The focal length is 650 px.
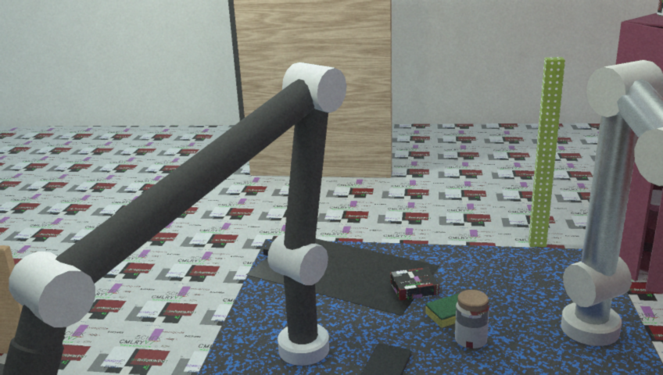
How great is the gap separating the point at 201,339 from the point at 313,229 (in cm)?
141.5

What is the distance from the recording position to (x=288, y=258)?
1.12 metres

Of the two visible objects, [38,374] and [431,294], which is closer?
[38,374]

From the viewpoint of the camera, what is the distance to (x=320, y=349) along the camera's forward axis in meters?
1.19

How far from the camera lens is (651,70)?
1.04 metres

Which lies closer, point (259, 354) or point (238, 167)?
point (238, 167)

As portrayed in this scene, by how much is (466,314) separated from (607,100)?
1.454ft

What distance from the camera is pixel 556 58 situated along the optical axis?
102.55 inches

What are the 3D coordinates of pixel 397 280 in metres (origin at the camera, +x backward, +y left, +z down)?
(-1.403, -0.142, 0.199)

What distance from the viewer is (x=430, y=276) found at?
141.2cm

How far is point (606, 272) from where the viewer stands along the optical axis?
46.13 inches

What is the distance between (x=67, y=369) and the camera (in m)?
2.25

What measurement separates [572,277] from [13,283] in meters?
0.93

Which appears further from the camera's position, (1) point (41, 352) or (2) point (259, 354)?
(2) point (259, 354)

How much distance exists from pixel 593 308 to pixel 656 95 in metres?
0.42

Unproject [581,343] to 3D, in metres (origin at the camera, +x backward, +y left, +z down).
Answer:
(-1.222, -0.467, 0.292)

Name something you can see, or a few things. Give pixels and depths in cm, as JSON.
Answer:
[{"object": "jar", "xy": [471, 319], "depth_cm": 118.8}, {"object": "box", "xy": [414, 283], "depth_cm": 138.5}]

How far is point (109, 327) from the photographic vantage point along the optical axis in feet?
8.11
